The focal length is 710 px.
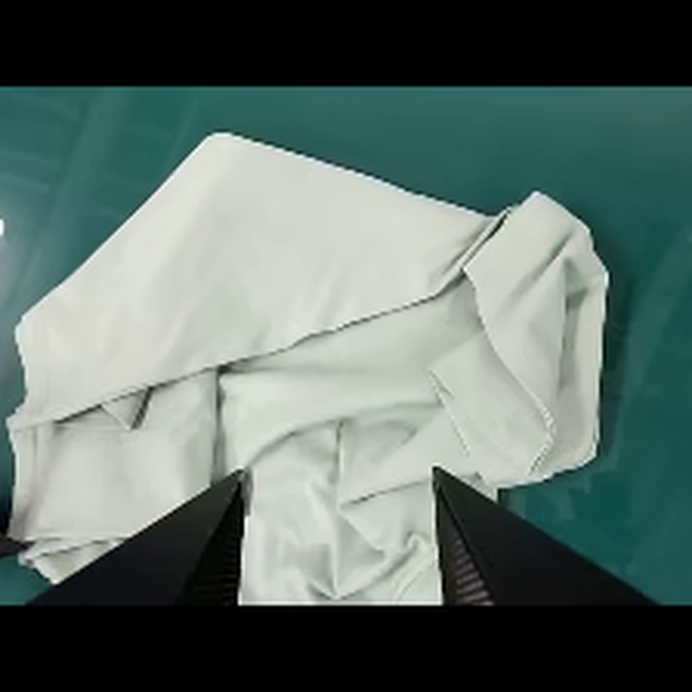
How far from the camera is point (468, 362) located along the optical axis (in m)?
0.42

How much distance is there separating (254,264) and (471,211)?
145 millimetres

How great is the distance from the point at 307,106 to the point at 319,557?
30.2 centimetres

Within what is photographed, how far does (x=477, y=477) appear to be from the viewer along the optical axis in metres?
0.41

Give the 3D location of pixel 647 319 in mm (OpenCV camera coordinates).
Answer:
(191, -36, 392)

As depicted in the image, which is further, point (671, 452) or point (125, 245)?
point (125, 245)

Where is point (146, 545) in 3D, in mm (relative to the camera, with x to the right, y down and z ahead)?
(-26, 28, 122)

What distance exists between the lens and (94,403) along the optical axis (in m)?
0.50

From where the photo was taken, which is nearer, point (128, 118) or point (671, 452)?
point (671, 452)

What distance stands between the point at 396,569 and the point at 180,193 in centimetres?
29.9

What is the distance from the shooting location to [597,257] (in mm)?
400

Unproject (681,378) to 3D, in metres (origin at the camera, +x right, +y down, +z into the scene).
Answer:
(0.205, -0.003, 0.382)

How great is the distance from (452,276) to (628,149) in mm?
122

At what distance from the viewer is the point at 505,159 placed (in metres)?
0.43

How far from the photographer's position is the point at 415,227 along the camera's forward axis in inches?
17.33

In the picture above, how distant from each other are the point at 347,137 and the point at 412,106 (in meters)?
0.05

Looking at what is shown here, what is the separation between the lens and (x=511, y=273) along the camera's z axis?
41.0 centimetres

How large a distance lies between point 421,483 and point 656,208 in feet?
0.67

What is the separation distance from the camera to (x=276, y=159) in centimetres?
48.3

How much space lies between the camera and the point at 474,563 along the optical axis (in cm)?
14.2
